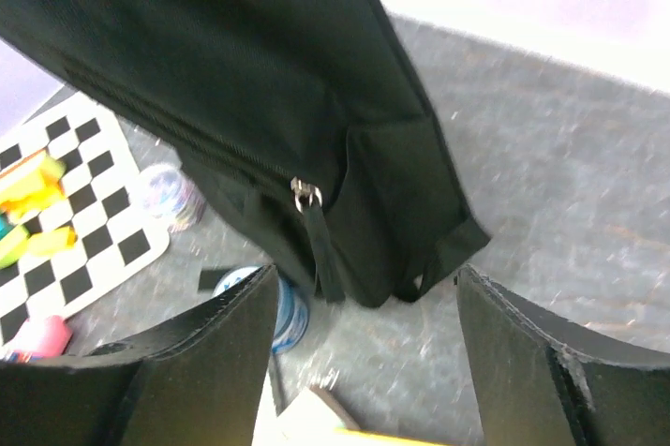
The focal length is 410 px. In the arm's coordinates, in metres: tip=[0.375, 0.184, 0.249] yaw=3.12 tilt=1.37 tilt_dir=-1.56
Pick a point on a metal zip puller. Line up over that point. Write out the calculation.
Metal zip puller: pixel (305, 191)
Spot straight below the gripper: (410, 367)
Error right in the image ≈ -0.033 m
Error up in the image ≈ 0.050 m
Image right, in the arm's axes = (cos(yaw), sin(yaw)) = (cos(3.12), sin(3.12)) = (-1.000, 0.022)
Image up, in the arm's axes = (-sin(yaw), cos(yaw)) = (-0.022, -1.000)
Move = error right × image right + error up × image up = -0.033 × (-1.000, 0.022) + 0.050 × (-0.022, -1.000) = (0.032, -0.051) m
New position = tip + move = (0.375, 0.184) + (0.032, -0.051) = (0.407, 0.133) m
Length of the move = √(0.032² + (-0.051)²) = 0.060 m
Lined up to begin with (within 0.02 m)? 0.060 ≥ 0.02, so no
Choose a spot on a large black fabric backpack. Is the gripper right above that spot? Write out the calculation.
Large black fabric backpack: pixel (273, 83)
Spot straight below the gripper: (410, 367)
Error right in the image ≈ -0.039 m
Error up in the image ≈ 0.083 m
Image right, in the arm's axes = (cos(yaw), sin(yaw)) = (cos(3.12), sin(3.12)) = (-1.000, 0.022)
Image up, in the arm's axes = (-sin(yaw), cos(yaw)) = (-0.022, -1.000)
Move = error right × image right + error up × image up = -0.039 × (-1.000, 0.022) + 0.083 × (-0.022, -1.000) = (0.037, -0.084) m
New position = tip + move = (0.375, 0.184) + (0.037, -0.084) = (0.412, 0.100) m
Length of the move = √(0.037² + (-0.084)²) = 0.092 m
Lined up (within 0.02 m)? 0.092 ≥ 0.02, so no
